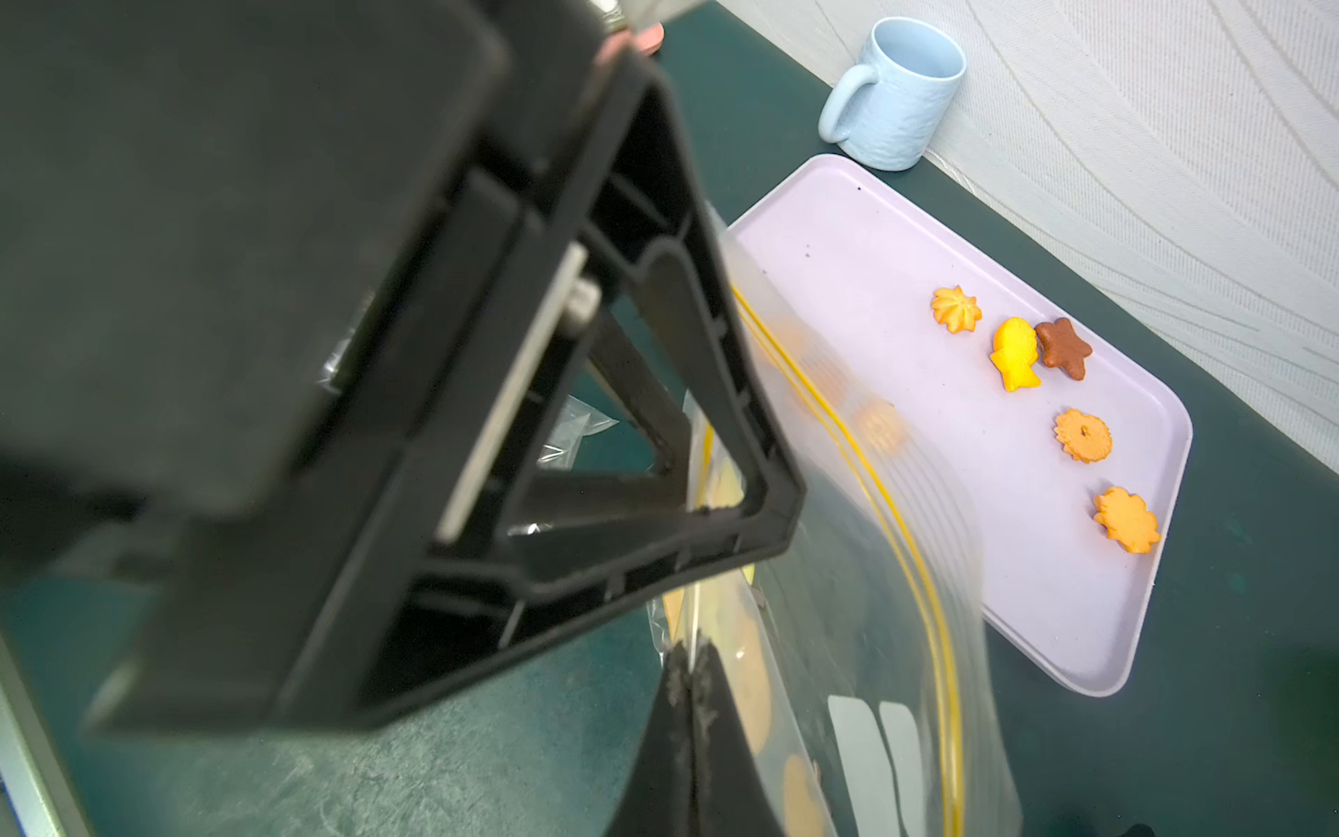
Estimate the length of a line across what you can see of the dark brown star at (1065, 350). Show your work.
Actual size ≈ 4.9 cm
Opposite edges: (1058, 319), (1073, 379)
Apparent size = sqrt((1073 - 1058)^2 + (379 - 319)^2) = 62 px
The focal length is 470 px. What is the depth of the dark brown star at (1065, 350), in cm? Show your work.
Depth = focal length * actual size / apparent size = 470 * 4.9 / 62 = 37.1 cm
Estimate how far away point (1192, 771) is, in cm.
28.2
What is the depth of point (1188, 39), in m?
0.351
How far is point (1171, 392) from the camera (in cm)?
40.0
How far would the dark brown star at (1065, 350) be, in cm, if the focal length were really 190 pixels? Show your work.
Depth = focal length * actual size / apparent size = 190 * 4.9 / 62 = 15.0 cm
